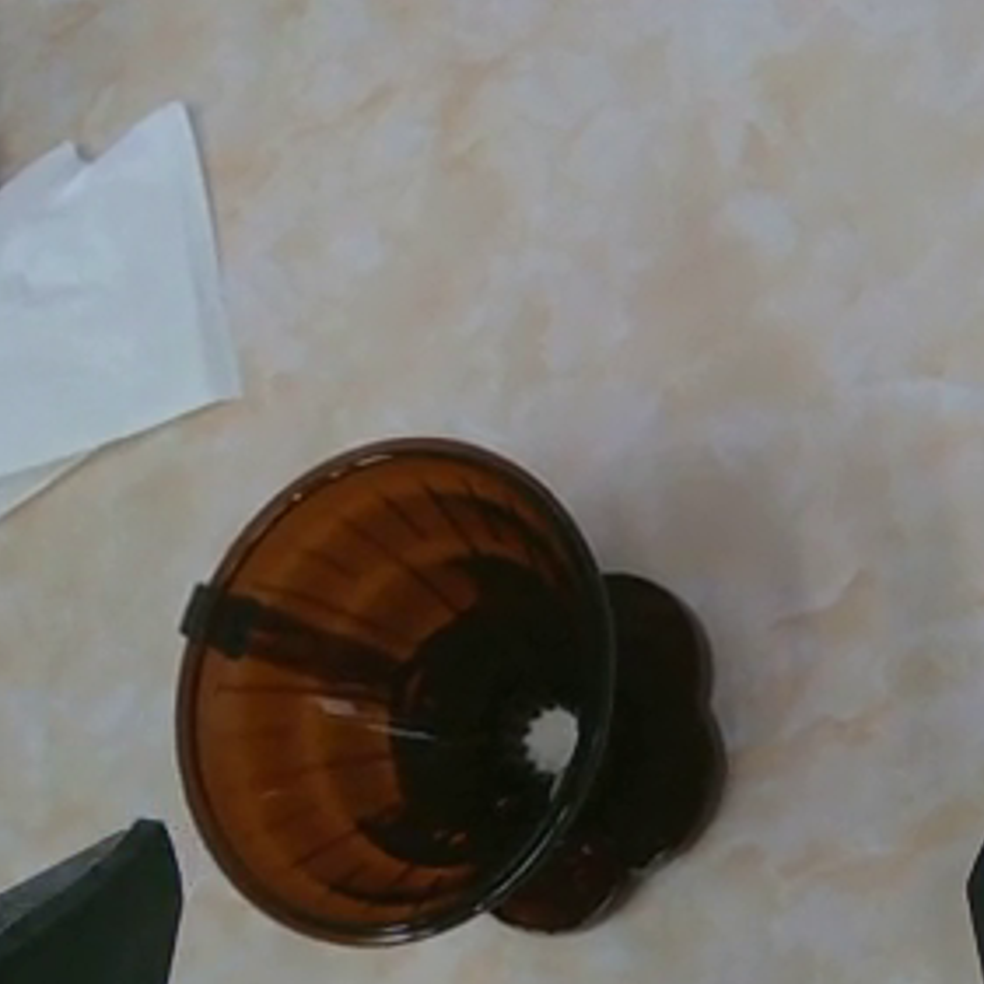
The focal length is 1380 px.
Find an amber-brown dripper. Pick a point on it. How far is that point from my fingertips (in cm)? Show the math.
Where the fingertips would meet: at (574, 860), depth ≈ 14.9 cm
Amber-brown dripper: at (435, 698), depth ≈ 35.2 cm
Forward = object depth - fingertip depth = 35.2 - 14.9 = 20.3 cm
Right of the fingertips ≈ -4.1 cm
Down from the fingertips ≈ -1.4 cm
Total distance = √(forward² + right² + down²) = √(20.3² + (-4.1)² + (-1.4)²) = 20.8 cm
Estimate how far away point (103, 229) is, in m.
0.46
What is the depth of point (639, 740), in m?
0.32
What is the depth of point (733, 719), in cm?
33.6
